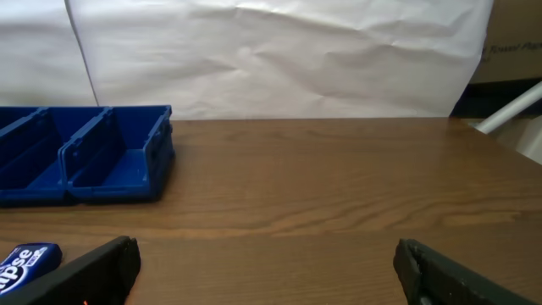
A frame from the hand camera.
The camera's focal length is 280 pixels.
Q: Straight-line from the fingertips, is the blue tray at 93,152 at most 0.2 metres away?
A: nope
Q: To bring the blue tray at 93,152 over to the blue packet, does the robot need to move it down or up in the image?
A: down
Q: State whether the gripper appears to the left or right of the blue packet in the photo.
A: right
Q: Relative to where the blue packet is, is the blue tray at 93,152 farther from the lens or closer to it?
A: farther
